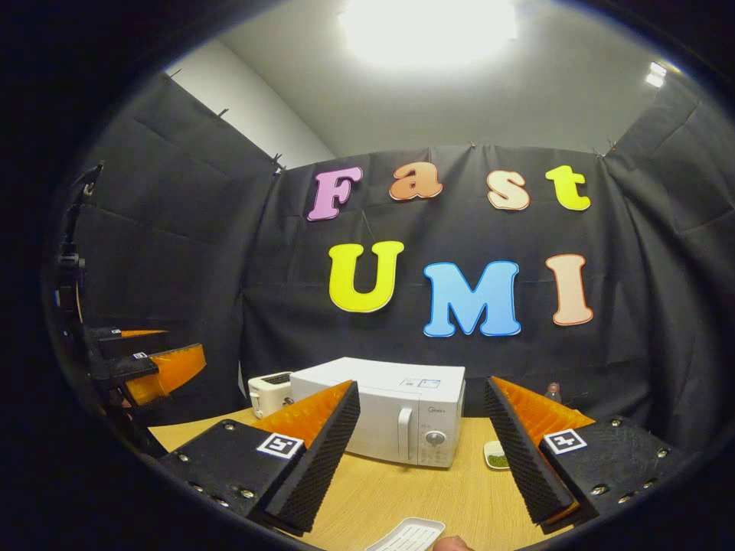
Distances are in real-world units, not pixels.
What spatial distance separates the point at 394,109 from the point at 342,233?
71.30 inches

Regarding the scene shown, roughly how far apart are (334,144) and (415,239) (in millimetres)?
2265

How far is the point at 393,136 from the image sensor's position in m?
2.212

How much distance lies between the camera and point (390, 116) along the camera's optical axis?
1.958 metres

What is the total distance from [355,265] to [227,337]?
75.1 cm

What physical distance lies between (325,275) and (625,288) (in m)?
1.224

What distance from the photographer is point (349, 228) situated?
1067 millimetres

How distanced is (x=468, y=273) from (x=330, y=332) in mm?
597

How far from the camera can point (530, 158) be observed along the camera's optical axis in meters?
0.846

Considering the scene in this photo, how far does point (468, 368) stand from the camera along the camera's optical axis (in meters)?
0.745

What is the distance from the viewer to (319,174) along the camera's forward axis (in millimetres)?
1219

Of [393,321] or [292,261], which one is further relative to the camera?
[292,261]

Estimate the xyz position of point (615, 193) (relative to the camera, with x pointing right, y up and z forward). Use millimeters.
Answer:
(1036, 428, 591)

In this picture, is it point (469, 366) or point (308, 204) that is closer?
point (469, 366)

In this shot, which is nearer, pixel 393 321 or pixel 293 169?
pixel 393 321

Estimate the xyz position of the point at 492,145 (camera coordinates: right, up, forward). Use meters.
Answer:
(0.575, 0.741, 0.940)

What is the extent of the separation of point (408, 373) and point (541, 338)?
49.0 cm

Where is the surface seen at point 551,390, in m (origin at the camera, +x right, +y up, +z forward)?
(0.453, -0.342, 0.432)

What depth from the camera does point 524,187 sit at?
0.822 metres

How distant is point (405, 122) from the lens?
6.533 ft

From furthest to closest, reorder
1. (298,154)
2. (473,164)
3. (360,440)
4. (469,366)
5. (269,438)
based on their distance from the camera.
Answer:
(298,154)
(473,164)
(469,366)
(360,440)
(269,438)

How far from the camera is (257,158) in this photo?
1.218 metres

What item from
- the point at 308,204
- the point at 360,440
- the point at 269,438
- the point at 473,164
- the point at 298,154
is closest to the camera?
the point at 269,438
